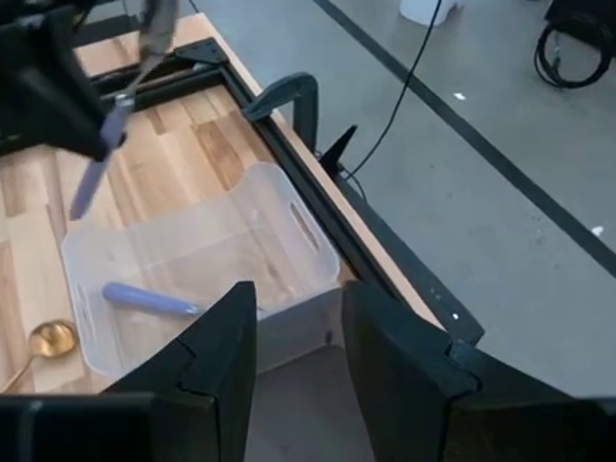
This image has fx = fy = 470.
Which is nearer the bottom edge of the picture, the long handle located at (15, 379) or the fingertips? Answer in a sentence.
The long handle located at (15, 379) is closer to the bottom edge than the fingertips.

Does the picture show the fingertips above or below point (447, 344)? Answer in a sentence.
The fingertips appear above point (447, 344) in the picture.

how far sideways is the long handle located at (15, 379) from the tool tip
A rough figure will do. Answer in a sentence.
With respect to the gripper tips, the lateral displacement of the long handle located at (15, 379) is 0.22 meters left.

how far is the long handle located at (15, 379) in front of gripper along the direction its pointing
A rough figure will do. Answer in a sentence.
Measured along the approach axis, the fingertips are short of the long handle located at (15, 379) by 0.22 meters.

